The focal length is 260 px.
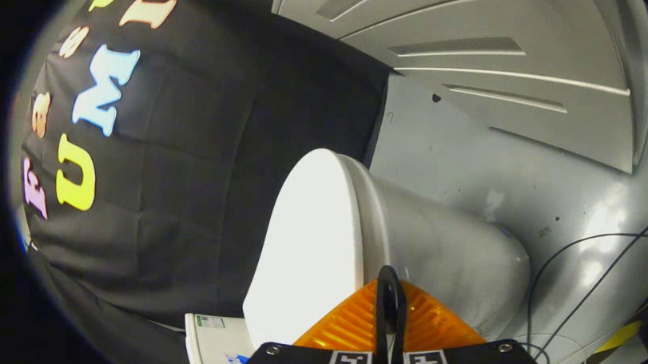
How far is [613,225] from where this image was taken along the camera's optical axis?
220 mm

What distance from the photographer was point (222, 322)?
0.458 m

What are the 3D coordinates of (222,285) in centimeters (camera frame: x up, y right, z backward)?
(-51.4, -48.2, -102.7)

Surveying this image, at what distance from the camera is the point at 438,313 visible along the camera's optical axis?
97 millimetres

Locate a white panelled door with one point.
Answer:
(475, 11)

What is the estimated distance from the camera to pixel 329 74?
3.313ft

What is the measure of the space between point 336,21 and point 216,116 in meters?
0.752

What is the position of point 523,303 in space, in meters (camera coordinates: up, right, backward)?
(-0.274, 0.347, -0.330)

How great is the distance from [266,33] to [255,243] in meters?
0.963

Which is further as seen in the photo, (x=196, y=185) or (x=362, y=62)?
(x=362, y=62)

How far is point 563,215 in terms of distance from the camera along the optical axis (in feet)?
1.042

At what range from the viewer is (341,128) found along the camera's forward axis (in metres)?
1.080

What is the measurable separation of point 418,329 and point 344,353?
3.6cm

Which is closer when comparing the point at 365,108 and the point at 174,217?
the point at 174,217

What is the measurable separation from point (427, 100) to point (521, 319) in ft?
2.428

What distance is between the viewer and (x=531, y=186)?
0.395 metres

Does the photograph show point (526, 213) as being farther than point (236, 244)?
No

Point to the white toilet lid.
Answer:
(311, 251)

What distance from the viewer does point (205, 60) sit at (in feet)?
2.697

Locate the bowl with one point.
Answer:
(451, 251)

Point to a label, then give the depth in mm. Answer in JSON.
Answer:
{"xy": [210, 322], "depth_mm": 443}
